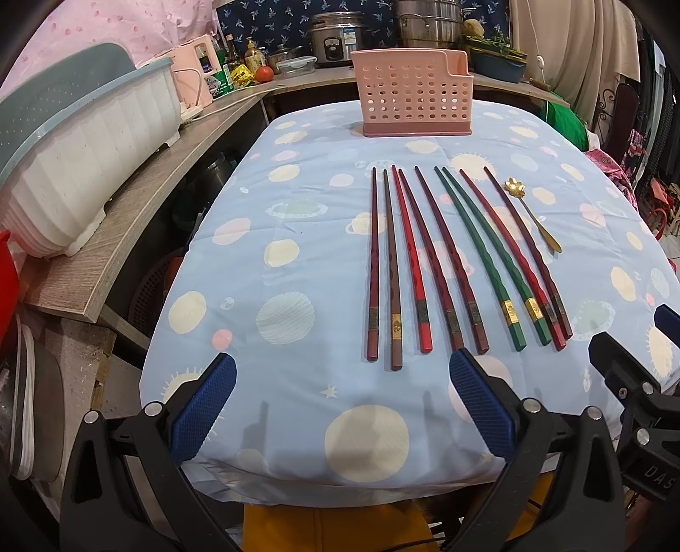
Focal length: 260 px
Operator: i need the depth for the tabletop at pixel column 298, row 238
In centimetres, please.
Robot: 25.4 centimetres
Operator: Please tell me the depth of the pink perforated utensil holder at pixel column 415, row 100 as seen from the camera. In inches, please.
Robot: 12.6 inches
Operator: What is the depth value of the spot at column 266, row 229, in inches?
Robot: 10.6 inches
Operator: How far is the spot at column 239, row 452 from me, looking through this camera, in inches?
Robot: 5.5 inches
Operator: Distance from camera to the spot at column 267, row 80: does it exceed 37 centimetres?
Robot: Yes
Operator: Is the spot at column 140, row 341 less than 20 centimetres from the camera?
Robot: No
